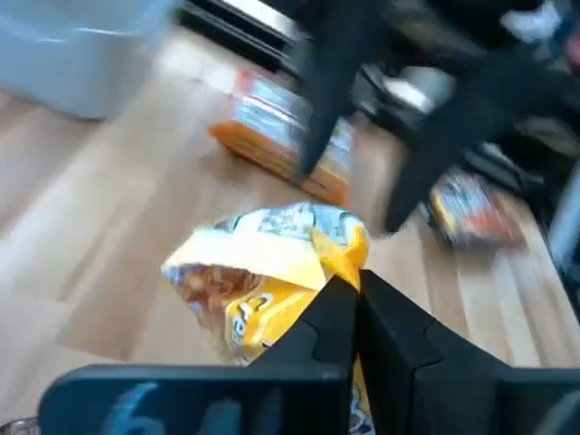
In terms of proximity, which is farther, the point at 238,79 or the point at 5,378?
the point at 238,79

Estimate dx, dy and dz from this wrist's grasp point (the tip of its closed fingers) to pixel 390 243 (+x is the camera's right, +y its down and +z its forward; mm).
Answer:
(80, 5, 268)

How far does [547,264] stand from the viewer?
1.576 feet

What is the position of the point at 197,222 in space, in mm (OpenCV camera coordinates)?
(-68, 4, 300)

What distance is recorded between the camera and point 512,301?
40.1 centimetres

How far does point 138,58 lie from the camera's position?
30.6 centimetres

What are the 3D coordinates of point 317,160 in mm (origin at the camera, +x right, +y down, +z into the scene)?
(9, -18, 122)

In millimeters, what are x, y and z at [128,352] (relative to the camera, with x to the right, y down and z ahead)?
(-89, 75, 225)

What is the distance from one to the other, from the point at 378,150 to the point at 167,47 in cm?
26.2

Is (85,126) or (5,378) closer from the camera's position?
(5,378)

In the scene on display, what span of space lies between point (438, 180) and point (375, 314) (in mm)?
67

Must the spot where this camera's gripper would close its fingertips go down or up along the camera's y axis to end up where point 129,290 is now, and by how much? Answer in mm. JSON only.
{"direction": "down", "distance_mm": 25}

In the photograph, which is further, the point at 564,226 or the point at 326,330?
the point at 564,226

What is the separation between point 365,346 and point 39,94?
1.016 ft

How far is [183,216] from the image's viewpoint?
0.977 feet

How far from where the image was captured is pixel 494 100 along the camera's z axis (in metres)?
0.131

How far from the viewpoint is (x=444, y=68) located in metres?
0.159

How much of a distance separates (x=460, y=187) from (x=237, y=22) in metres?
0.341

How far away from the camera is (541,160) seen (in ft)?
0.599

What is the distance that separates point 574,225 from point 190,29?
556 millimetres

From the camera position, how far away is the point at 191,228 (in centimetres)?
29.4

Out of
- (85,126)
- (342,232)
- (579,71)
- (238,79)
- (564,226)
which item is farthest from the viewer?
(564,226)

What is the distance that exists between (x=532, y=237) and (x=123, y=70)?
51.8 centimetres

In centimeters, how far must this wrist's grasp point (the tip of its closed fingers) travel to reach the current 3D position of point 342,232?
1.8

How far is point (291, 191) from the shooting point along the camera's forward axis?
0.365 m

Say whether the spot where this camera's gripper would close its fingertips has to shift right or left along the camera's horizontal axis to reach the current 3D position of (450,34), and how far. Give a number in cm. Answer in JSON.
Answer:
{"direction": "right", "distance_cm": 4.4}

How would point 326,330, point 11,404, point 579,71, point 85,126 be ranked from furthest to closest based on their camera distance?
point 85,126, point 11,404, point 579,71, point 326,330
